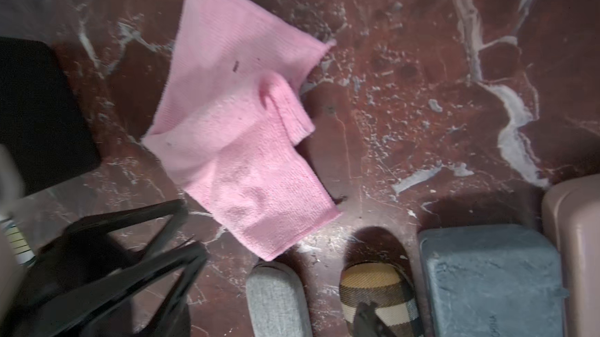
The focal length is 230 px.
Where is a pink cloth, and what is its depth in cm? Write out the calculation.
Location: (231, 123)
Endpoints: (226, 227), (285, 23)
Size in the image = sqrt((285 - 226)**2 + (227 - 23)**2) = 212 px
Actual size ~ 17.5 cm
Distance = focal length * actual size / size in the image = 230 * 17.5 / 212 = 19.0 cm
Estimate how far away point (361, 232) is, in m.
0.205
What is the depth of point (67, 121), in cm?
27.3
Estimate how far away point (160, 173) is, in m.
0.275
